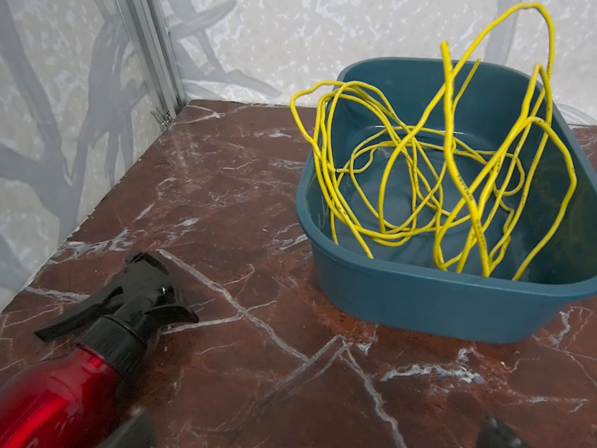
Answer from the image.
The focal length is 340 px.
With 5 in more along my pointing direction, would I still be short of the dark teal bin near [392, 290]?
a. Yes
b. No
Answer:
b
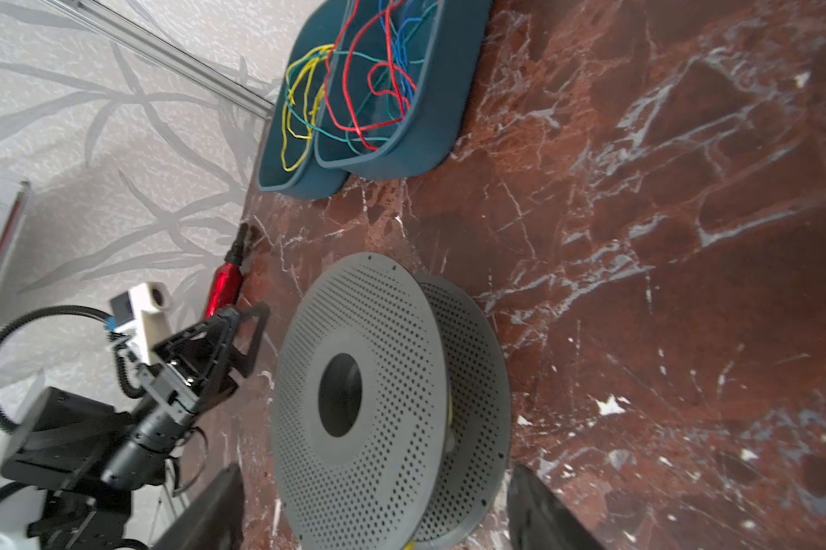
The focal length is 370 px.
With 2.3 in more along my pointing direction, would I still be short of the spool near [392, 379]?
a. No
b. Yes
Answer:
b
